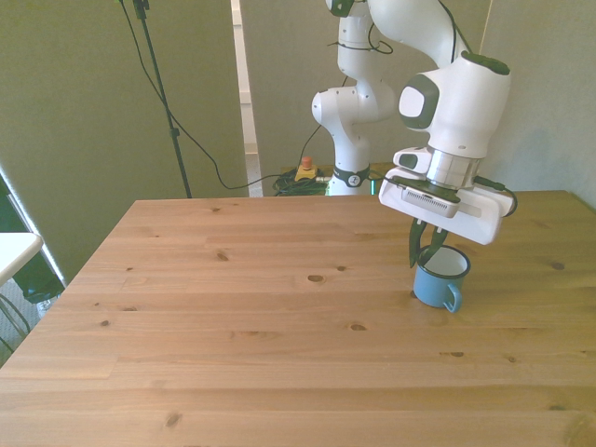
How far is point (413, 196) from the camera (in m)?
0.61
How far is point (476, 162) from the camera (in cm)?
53.3
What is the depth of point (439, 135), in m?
0.54
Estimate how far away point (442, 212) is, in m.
0.59
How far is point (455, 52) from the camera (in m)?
0.66
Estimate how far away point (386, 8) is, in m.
0.66
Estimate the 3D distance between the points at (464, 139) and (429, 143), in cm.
5.3
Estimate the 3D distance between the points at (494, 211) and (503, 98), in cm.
15.9
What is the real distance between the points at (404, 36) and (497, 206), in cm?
37.1
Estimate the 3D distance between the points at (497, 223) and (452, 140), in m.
0.14
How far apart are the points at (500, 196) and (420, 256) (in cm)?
16.3
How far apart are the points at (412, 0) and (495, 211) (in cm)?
39.6
